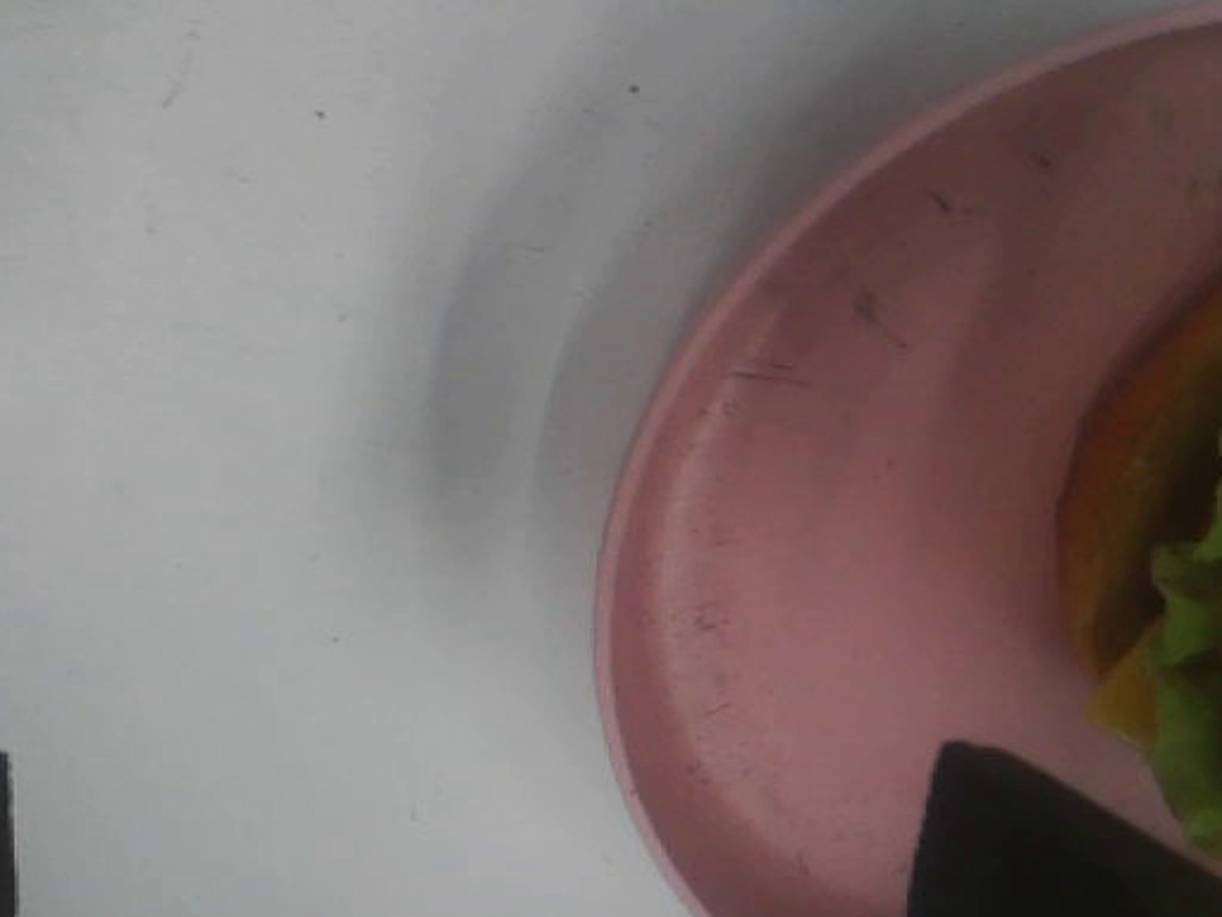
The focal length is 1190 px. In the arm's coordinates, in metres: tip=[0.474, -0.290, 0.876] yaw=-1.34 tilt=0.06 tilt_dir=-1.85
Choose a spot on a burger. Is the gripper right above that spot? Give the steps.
Burger: at (1142, 536)
Spot straight below the gripper: (425, 453)
Error right in the picture ≈ 0.120 m
Error up in the picture ≈ -0.002 m
Picture right, in the arm's axes = (cos(yaw), sin(yaw)) = (cos(-1.34), sin(-1.34)) = (0.229, -0.973)
Picture up, in the arm's axes = (-sin(yaw), cos(yaw)) = (0.973, 0.229)
Move = error right * picture right + error up * picture up = 0.120 * (0.229, -0.973) + (-0.002) * (0.973, 0.229) = (0.026, -0.117) m
New position = tip + move = (0.474, -0.290) + (0.026, -0.117) = (0.500, -0.407) m
Length of the move = sqrt(0.026^2 + (-0.117)^2) = 0.120 m
Lined up (within 0.02 m)? 0.120 >= 0.02, so no
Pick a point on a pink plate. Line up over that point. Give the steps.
Pink plate: at (826, 619)
Spot straight below the gripper: (425, 453)
Error right in the picture ≈ 0.082 m
Error up in the picture ≈ -0.035 m
Picture right, in the arm's axes = (cos(yaw), sin(yaw)) = (cos(-1.34), sin(-1.34)) = (0.229, -0.973)
Picture up, in the arm's axes = (-sin(yaw), cos(yaw)) = (0.973, 0.229)
Move = error right * picture right + error up * picture up = 0.082 * (0.229, -0.973) + (-0.035) * (0.973, 0.229) = (-0.015, -0.088) m
New position = tip + move = (0.474, -0.290) + (-0.015, -0.088) = (0.459, -0.378) m
Length of the move = sqrt((-0.015)^2 + (-0.088)^2) = 0.089 m
Lined up already (within 0.02 m)? 0.089 >= 0.02, so no
